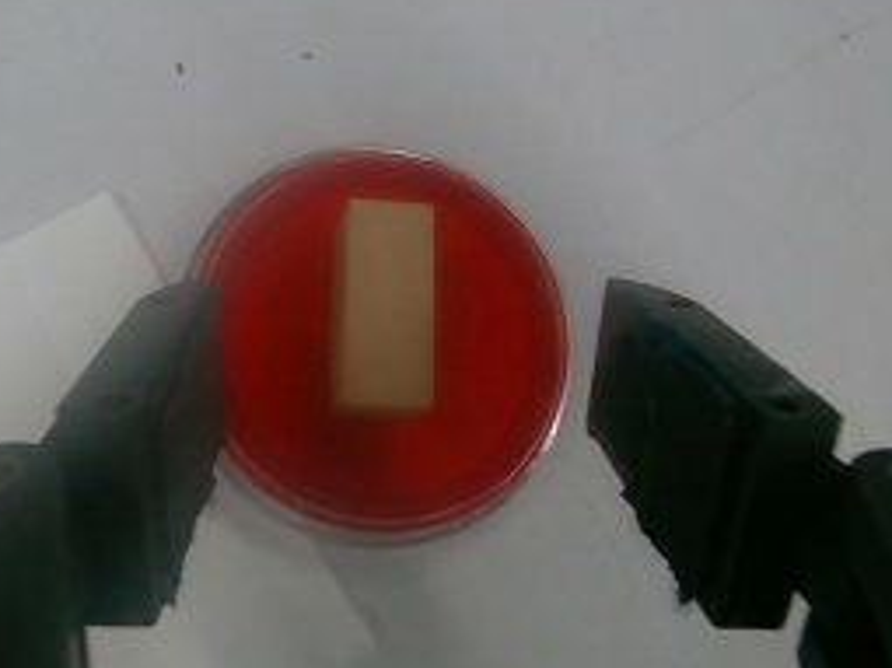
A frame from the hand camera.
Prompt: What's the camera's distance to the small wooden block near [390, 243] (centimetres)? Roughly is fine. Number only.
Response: 13

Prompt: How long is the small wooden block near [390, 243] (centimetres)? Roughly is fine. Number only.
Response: 4

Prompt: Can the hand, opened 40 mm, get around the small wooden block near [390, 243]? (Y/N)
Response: Y

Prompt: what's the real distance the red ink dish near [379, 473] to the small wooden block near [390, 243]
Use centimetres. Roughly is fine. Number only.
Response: 4

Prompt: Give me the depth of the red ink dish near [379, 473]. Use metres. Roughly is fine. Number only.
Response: 0.14

